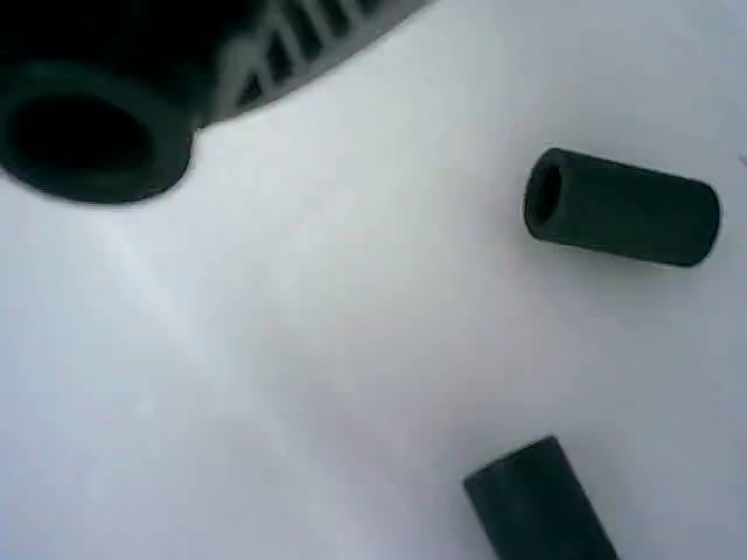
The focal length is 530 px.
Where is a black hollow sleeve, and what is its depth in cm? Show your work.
Location: (590, 203)
Endpoints: (613, 253), (631, 167)
Apparent size = sqrt((631 - 613)^2 + (253 - 167)^2) = 88 px
Real size ≈ 1.8 cm
Depth = focal length * real size / apparent size = 530 * 1.8 / 88 = 10.8 cm
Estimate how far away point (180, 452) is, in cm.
9.2
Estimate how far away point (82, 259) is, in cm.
9.3
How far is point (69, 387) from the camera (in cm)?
8.8
